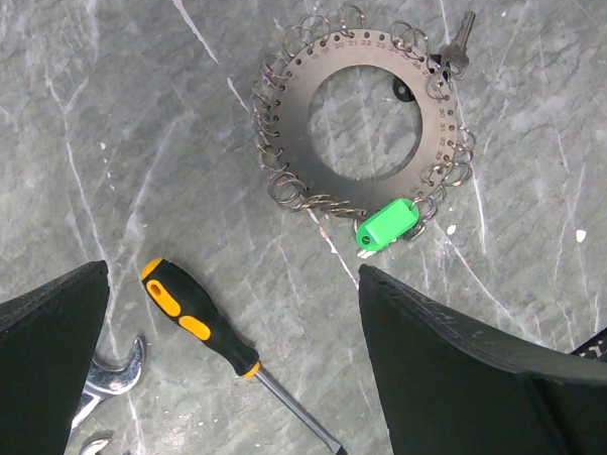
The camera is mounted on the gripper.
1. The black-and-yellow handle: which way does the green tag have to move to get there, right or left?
left
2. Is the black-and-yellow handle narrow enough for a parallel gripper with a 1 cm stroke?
no
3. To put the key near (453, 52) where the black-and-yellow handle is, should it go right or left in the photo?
left
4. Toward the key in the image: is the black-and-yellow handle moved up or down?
up
